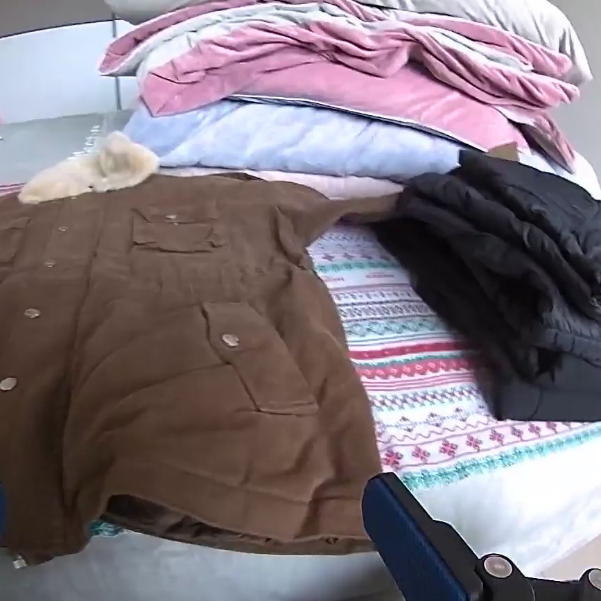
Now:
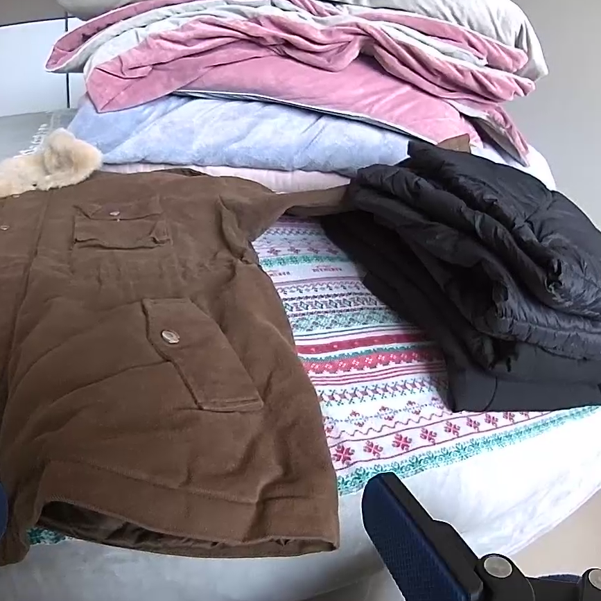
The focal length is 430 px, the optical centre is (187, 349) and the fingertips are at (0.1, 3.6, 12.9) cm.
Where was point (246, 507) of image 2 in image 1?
[299, 506]
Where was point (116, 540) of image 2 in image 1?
[174, 534]
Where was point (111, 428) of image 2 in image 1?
[174, 426]
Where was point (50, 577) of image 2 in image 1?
[107, 569]
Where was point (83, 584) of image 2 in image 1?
[138, 576]
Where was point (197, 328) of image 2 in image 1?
[256, 332]
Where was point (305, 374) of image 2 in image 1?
[358, 379]
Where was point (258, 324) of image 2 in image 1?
[314, 329]
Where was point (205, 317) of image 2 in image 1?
[263, 322]
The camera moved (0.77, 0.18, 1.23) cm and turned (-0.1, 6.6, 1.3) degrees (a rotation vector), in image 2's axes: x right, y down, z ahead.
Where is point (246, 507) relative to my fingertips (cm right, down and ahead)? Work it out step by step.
In image 1: (299, 506)
Lens distortion: too large to triangulate
Depth ≈ 23.1 cm
Right of the camera ≈ 3.3 cm
Down from the camera ≈ 8.9 cm
From the fingertips = (right, down, depth) - fingertips = (3.3, 8.9, 23.1) - (0.1, 3.6, 12.9) = (3.2, 5.3, 10.2) cm
Between the fingers? no
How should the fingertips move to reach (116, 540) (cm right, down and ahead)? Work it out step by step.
In image 1: (174, 534)
Lens distortion: too large to triangulate
Depth ≈ 22.3 cm
Right of the camera ≈ -4.0 cm
Down from the camera ≈ 10.7 cm
From the fingertips = (right, down, depth) - fingertips = (-4.0, 10.7, 22.3) - (0.1, 3.6, 12.9) = (-4.1, 7.1, 9.4) cm
Between the fingers? no
